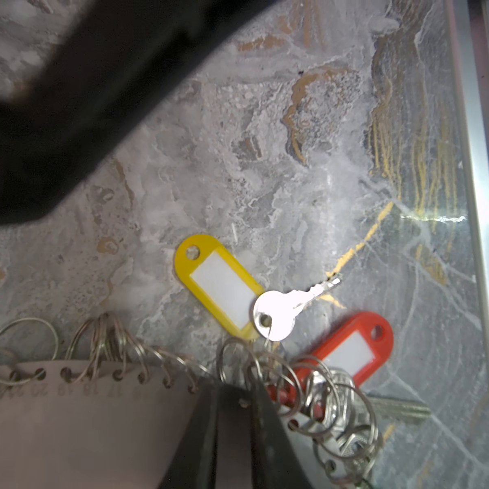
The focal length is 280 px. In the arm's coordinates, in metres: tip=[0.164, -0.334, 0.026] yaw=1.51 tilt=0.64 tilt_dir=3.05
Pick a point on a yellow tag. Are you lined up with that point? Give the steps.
Yellow tag: pixel (219, 288)
Where the gripper would land if lowered vertically: (231, 384)
Offset right in the picture ≈ -0.004 m
Offset up in the picture ≈ 0.035 m
Picture right, in the arm's axes = (cos(yaw), sin(yaw)) = (cos(1.51), sin(1.51)) = (0.061, 0.998)
Picture up, in the arm's axes = (-sin(yaw), cos(yaw)) = (-0.998, 0.061)
Move = offset right · picture right + offset up · picture up = -0.004 · (0.061, 0.998) + 0.035 · (-0.998, 0.061) = (-0.035, -0.002) m
Target = tip + move = (0.164, -0.334) + (-0.035, -0.002) = (0.129, -0.336) m
Distance to move = √((-0.035)² + (-0.002)²) = 0.035 m
Lined up (within 0.02 m)? 0.035 ≥ 0.02, so no
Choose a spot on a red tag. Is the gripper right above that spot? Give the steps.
Red tag: pixel (350, 351)
Where the gripper would land if lowered vertically: (231, 384)
Offset right in the picture ≈ 0.049 m
Offset up in the picture ≈ 0.011 m
Picture right, in the arm's axes = (cos(yaw), sin(yaw)) = (cos(1.51), sin(1.51)) = (0.061, 0.998)
Picture up, in the arm's axes = (-sin(yaw), cos(yaw)) = (-0.998, 0.061)
Move = offset right · picture right + offset up · picture up = 0.049 · (0.061, 0.998) + 0.011 · (-0.998, 0.061) = (-0.008, 0.050) m
Target = tip + move = (0.164, -0.334) + (-0.008, 0.050) = (0.156, -0.284) m
Distance to move = √((-0.008)² + 0.050²) = 0.051 m
Lined up (within 0.02 m)? 0.051 ≥ 0.02, so no
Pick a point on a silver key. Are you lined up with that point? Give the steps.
Silver key: pixel (275, 316)
Where the gripper would land if lowered vertically: (231, 384)
Offset right in the picture ≈ 0.019 m
Offset up in the picture ≈ 0.024 m
Picture right, in the arm's axes = (cos(yaw), sin(yaw)) = (cos(1.51), sin(1.51)) = (0.061, 0.998)
Picture up, in the arm's axes = (-sin(yaw), cos(yaw)) = (-0.998, 0.061)
Move = offset right · picture right + offset up · picture up = 0.019 · (0.061, 0.998) + 0.024 · (-0.998, 0.061) = (-0.023, 0.020) m
Target = tip + move = (0.164, -0.334) + (-0.023, 0.020) = (0.141, -0.314) m
Distance to move = √((-0.023)² + 0.020²) = 0.030 m
Lined up (within 0.02 m)? 0.030 ≥ 0.02, so no
